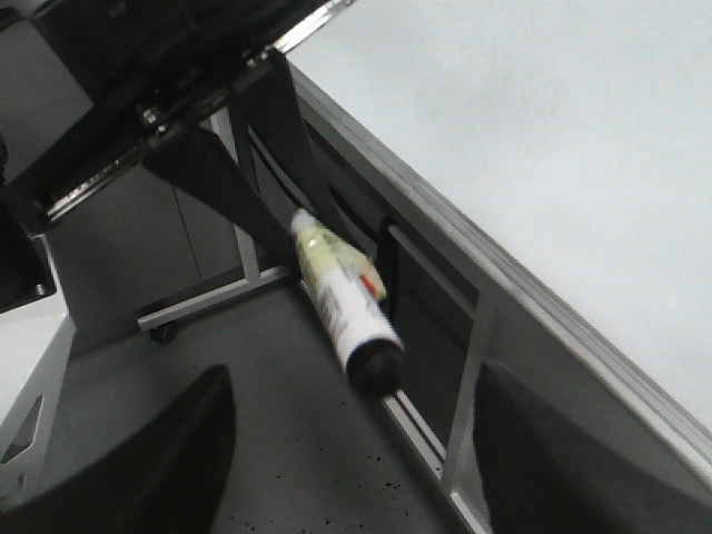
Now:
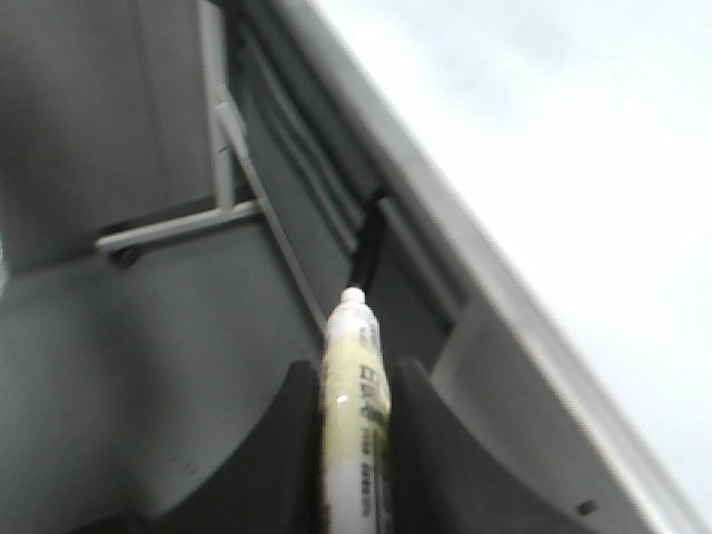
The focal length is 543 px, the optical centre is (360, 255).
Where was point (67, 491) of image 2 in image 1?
out of view
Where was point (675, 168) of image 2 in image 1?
[619, 141]
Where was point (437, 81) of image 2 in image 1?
[417, 110]
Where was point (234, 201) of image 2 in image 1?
[259, 270]
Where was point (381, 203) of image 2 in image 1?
[388, 230]
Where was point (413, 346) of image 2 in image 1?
[438, 358]
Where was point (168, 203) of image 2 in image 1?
[199, 277]
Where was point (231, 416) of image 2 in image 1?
[281, 475]
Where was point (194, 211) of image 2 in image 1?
[224, 282]
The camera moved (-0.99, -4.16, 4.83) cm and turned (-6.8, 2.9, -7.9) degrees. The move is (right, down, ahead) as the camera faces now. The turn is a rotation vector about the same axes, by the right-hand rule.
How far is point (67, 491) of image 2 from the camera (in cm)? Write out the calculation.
Match in image 1: out of view, so can't triangulate
Depth ~ 101.6 cm
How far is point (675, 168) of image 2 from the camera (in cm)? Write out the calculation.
Match in image 1: (619, 141)
Lens distortion: small
Corrected for the turn = (619, 141) rotated by (6.8, -2.9, 7.9) degrees = (610, 111)
Shift in x = 610 - 675 = -65 px
Pixels from centre = 610 - 360 = 250 px
Depth = (focal length * move right - pixels from centre * move ahead) / shift = (543 * (-0.99) - 250 * 4.83) / (-65) = (-537.57 - 1207.5) / (-65) = -1745.07 / (-65) = 26.8 cm
